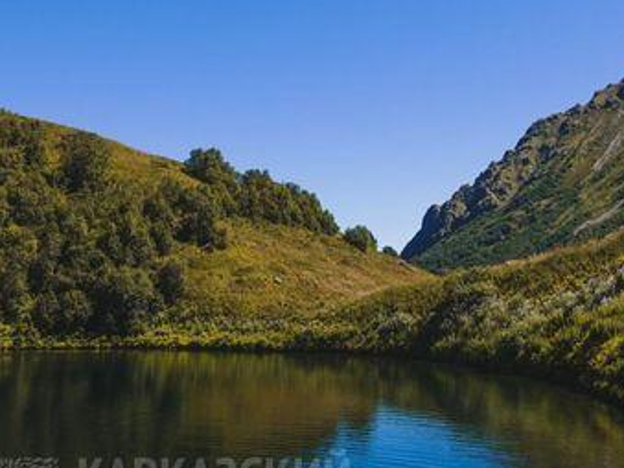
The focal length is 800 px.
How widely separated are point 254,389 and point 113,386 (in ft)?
37.2

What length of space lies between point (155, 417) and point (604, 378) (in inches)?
967

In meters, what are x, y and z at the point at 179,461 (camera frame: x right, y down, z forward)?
(-5.03, 8.76, 32.44)

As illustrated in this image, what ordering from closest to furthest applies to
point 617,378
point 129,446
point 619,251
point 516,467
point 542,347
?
point 516,467
point 129,446
point 617,378
point 542,347
point 619,251

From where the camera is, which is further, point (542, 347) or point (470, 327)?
point (470, 327)

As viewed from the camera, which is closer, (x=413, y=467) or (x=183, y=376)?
(x=413, y=467)

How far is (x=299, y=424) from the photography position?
41.4m

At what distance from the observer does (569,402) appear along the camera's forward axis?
1706 inches

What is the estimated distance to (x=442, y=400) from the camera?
4834cm

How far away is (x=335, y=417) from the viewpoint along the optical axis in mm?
43670

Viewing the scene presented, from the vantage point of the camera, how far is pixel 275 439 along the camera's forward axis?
122ft

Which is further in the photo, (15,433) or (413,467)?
(15,433)

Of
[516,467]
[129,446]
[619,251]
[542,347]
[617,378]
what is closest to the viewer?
[516,467]

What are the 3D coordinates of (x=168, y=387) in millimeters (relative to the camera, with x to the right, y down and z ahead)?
(-10051, 10872, 59443)

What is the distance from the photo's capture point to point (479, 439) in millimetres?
35574

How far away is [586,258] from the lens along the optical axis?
227ft

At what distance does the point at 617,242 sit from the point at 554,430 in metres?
36.5

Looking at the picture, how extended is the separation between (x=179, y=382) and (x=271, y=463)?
3242 centimetres

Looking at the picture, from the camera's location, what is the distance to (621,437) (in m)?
32.9

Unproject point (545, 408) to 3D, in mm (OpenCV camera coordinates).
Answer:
(12478, 9303, 42310)

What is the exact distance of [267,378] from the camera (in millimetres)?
64801

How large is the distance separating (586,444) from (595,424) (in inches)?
182

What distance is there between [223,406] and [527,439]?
66.3 feet
